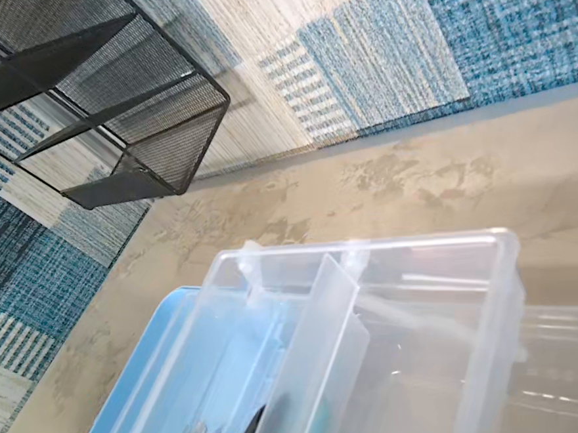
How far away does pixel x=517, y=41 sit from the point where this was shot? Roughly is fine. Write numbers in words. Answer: Three hundred thirty-three millimetres
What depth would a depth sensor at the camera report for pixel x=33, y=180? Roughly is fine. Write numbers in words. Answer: Seven hundred seventy-four millimetres
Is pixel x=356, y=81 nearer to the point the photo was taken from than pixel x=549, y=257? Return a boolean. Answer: False
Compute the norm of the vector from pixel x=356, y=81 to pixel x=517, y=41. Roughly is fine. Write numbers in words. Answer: One hundred forty-eight millimetres
